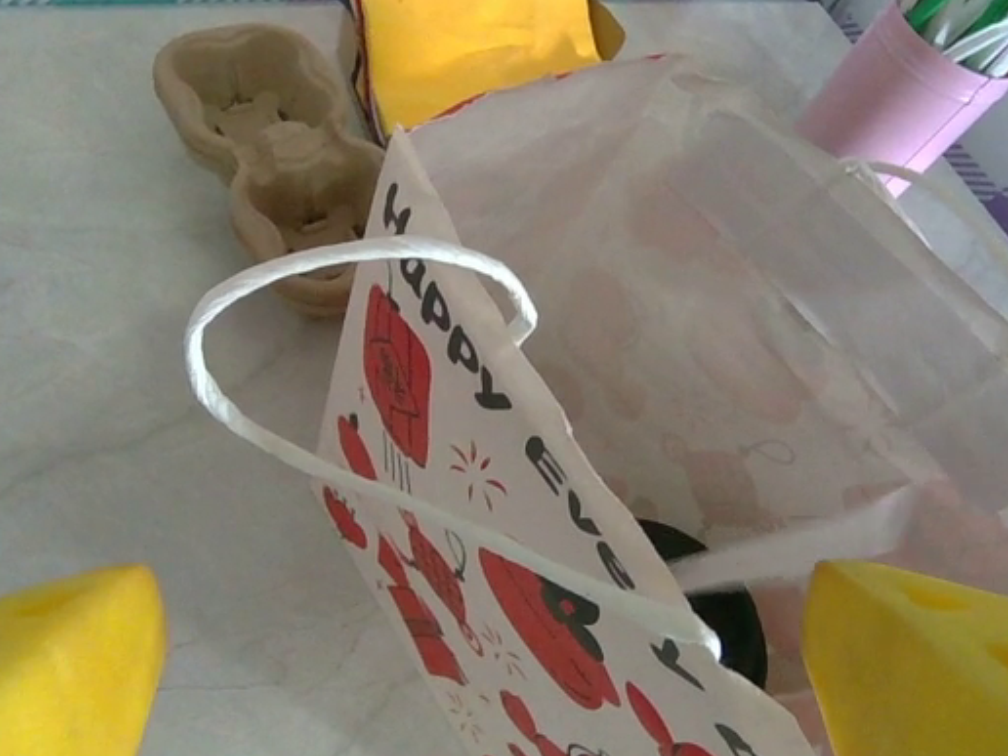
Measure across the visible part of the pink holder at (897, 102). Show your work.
Real size: about 10.0 cm
Edges: (844, 59), (955, 142)
Size in pixels = sqrt((955 - 844)^2 + (142 - 59)^2) = 139 px
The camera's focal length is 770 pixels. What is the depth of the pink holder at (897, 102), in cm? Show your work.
Depth = focal length * real size / size in pixels = 770 * 10.0 / 139 = 55.4 cm
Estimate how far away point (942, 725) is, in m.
0.067
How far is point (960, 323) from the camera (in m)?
0.226
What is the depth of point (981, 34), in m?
0.489
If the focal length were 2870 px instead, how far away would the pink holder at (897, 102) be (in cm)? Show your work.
Depth = focal length * real size / size in pixels = 2870 * 10.0 / 139 = 206.5 cm
